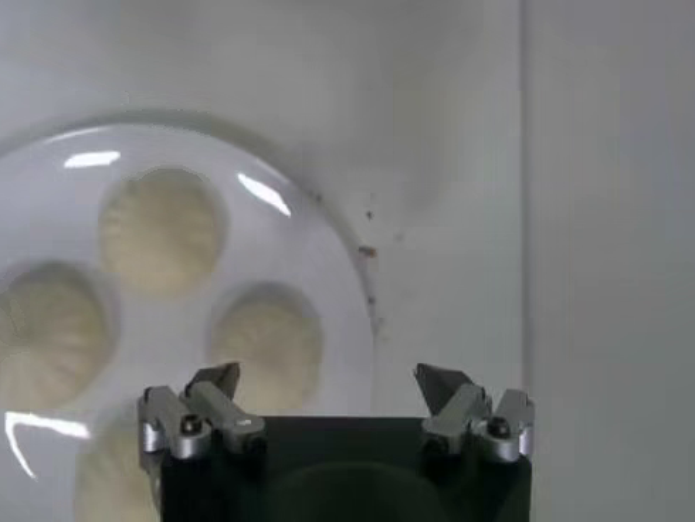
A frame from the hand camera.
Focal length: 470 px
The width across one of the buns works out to 7.9 centimeters.
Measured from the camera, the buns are 31.0 centimeters away.
